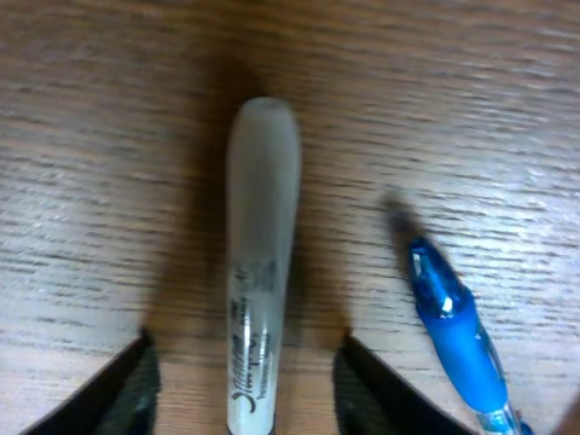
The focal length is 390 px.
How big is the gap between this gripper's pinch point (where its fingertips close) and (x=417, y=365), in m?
0.044

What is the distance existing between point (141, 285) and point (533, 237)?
0.080 metres

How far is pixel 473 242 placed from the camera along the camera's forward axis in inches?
3.15

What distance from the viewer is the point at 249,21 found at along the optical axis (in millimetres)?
53

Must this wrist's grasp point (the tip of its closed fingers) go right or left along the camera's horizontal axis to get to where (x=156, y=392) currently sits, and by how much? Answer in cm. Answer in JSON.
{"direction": "left", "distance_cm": 2.1}

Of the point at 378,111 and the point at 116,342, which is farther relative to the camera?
the point at 116,342

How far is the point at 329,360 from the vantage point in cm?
10.1

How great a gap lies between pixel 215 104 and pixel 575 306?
3.59 inches

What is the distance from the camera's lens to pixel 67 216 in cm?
7.0

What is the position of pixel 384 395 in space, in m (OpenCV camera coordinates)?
(0.015, 0.029, 0.066)

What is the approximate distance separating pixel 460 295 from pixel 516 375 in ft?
0.159

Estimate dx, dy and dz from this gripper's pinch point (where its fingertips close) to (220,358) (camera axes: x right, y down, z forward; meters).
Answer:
(-0.008, 0.002, 0.003)

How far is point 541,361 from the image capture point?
0.107 m

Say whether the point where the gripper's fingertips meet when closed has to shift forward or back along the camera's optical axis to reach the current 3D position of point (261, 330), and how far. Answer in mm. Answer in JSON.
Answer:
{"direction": "back", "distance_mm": 21}

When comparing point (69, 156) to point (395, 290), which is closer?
point (69, 156)

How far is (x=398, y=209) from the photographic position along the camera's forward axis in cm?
7.4

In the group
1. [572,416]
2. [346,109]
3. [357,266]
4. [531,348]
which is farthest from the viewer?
[572,416]

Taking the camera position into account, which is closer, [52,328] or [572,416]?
[52,328]

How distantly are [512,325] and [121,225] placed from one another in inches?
3.59

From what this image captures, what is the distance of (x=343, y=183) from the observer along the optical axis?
0.230 ft

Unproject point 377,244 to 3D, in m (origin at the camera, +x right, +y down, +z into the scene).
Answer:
(0.017, 0.005, 0.079)

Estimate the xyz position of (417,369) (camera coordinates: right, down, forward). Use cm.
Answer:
(3.3, 4.0, 10.6)

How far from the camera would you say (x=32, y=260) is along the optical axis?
0.075 m

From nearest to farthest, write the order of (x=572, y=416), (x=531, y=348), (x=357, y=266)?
(x=357, y=266) → (x=531, y=348) → (x=572, y=416)

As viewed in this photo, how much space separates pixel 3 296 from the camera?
0.264 ft

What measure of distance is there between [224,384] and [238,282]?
51 millimetres

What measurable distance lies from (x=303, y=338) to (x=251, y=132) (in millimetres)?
58
